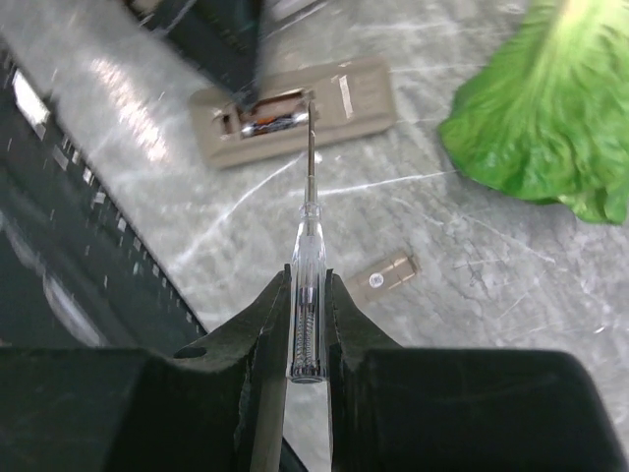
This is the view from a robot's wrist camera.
the small cover at x=383, y=278 camera distance: 29.6 cm
viewer distance to the beige case at x=359, y=103: 27.1 cm
the surface at x=480, y=65 farther than the surface at x=391, y=412 by: 24.6 cm
point-to-point distance the surface at x=413, y=226–the beige case at x=359, y=103: 9.9 cm
distance camera to the surface at x=552, y=187: 22.2 cm
farther from lens, the surface at x=114, y=100 or the surface at x=413, y=226: the surface at x=413, y=226
